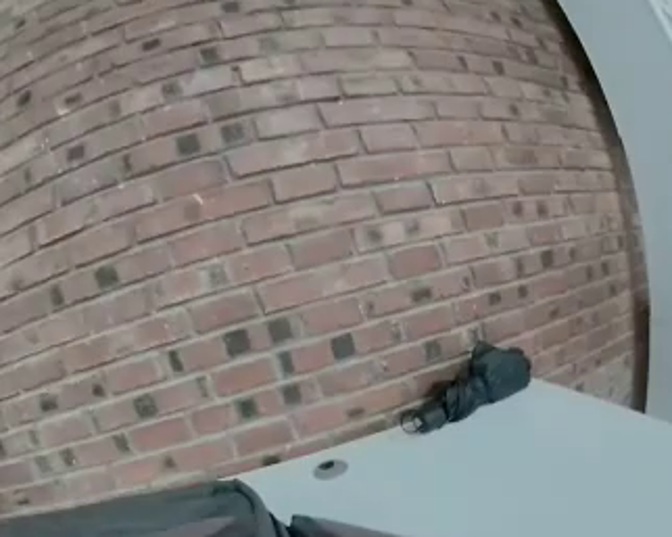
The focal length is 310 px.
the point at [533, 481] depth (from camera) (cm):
31.6
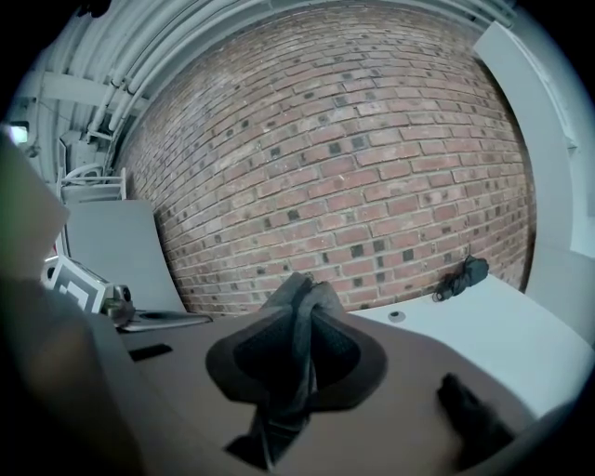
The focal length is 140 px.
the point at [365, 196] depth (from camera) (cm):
41.8
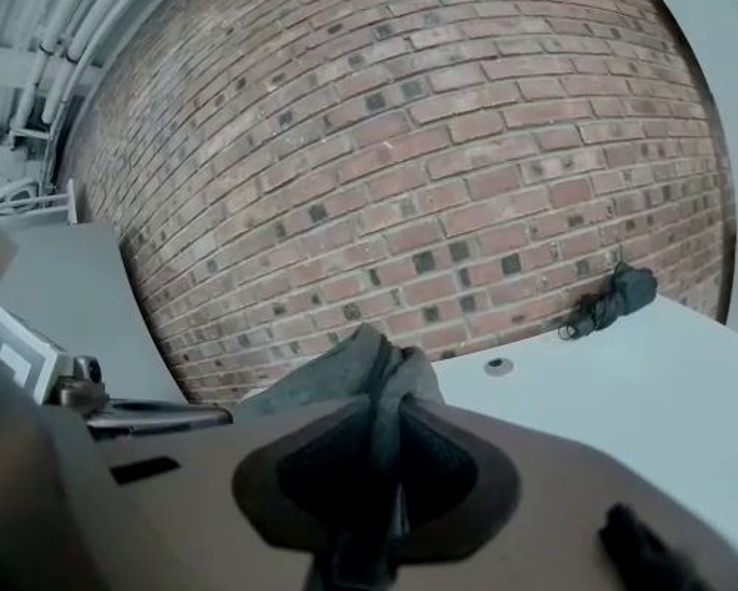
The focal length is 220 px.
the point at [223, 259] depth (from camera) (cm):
55.0
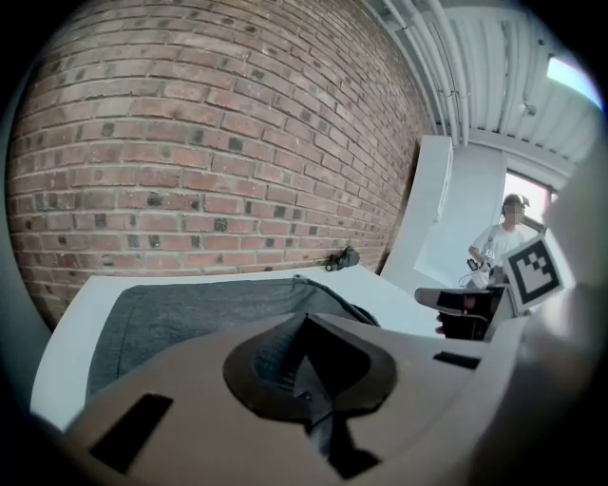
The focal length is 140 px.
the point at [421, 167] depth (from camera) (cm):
92.5
